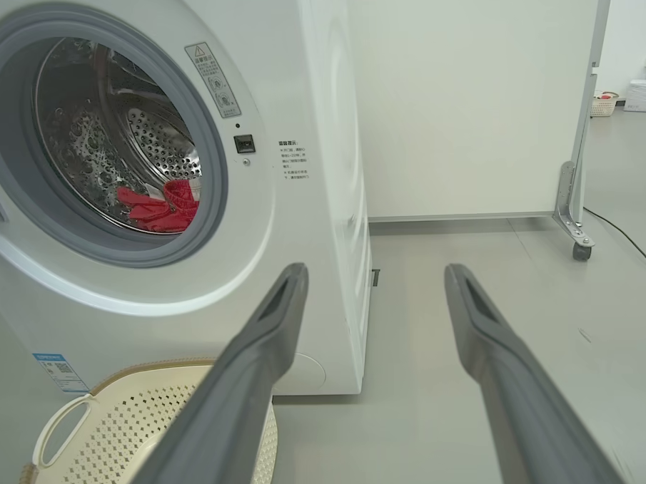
What is the true 3D distance from point (637, 378) to point (229, 44) in cm? No need to be exact. Return JSON. -> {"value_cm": 82}
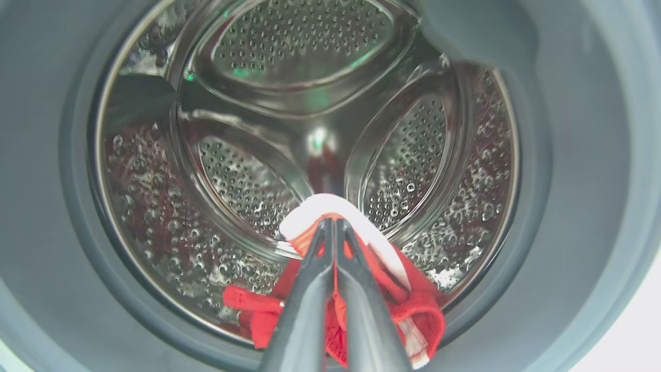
What is the true 3D distance from point (561, 217) to point (602, 225) in cm? No need to be exact. Return JSON. -> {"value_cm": 2}
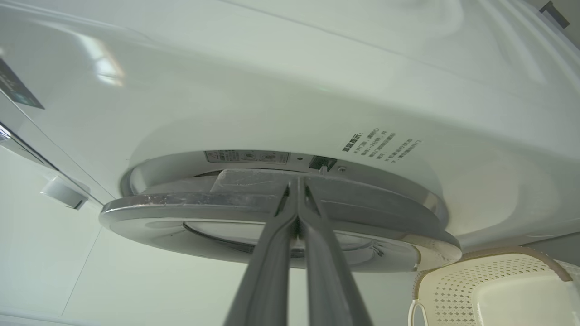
What is the true 3D distance from point (401, 292) to point (532, 309) in cm? No need to be exact. Return JSON. -> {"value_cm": 35}
